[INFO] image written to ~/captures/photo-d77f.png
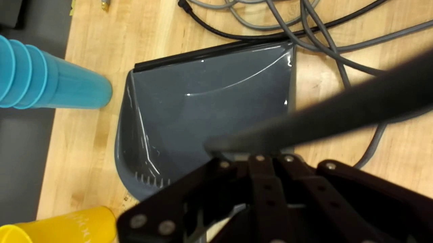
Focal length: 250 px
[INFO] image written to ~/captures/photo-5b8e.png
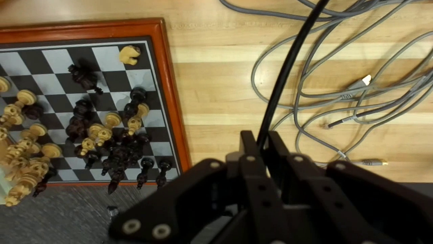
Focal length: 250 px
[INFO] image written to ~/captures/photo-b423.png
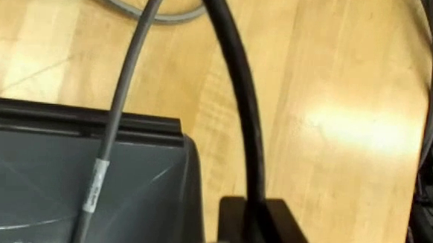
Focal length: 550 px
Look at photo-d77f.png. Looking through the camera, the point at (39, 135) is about 70.3 inches away.
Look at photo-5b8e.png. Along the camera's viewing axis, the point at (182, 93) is 16.9 inches out.
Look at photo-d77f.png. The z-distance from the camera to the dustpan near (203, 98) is 13.0 inches.
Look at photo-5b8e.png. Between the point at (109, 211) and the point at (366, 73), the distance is 92.8 inches.
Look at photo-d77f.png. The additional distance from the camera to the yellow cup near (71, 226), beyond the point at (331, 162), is 7.4 inches.
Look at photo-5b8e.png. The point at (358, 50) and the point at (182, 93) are 11.1 inches apart.
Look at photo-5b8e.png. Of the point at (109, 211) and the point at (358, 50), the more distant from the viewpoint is the point at (109, 211).
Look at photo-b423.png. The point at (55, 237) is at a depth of 10.1 inches.
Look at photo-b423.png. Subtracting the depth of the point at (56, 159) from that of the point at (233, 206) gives -4.1 inches.
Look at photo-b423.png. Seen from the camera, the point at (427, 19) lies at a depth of 16.6 inches.
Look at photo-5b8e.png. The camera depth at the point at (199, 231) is 4.3 inches.
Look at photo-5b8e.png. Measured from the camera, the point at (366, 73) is 15.5 inches away.
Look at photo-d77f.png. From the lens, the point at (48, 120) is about 69.2 inches away.
